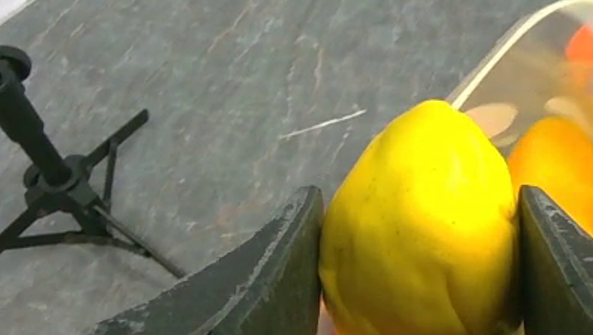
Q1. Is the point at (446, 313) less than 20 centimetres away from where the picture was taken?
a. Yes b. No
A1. a

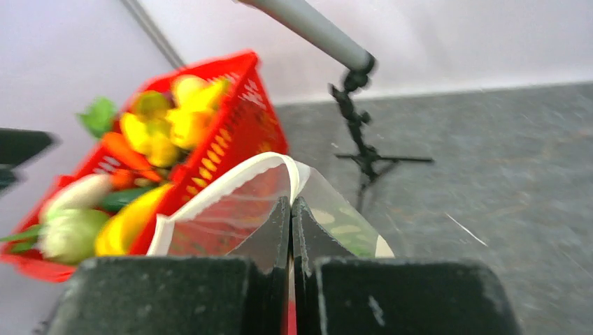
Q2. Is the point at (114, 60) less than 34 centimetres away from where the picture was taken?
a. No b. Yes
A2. a

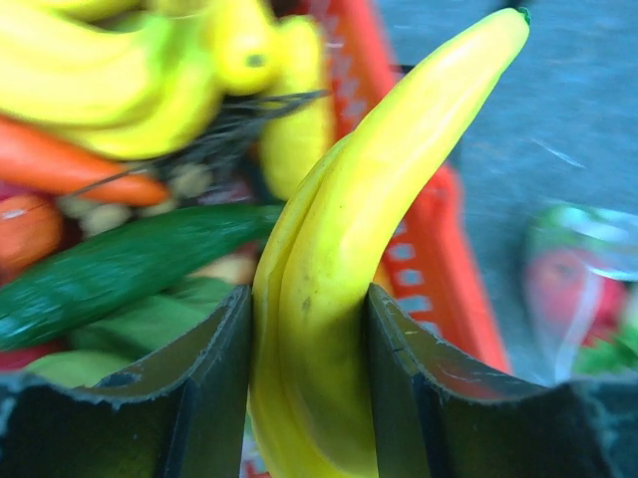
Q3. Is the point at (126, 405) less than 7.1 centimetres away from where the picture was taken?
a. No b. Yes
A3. b

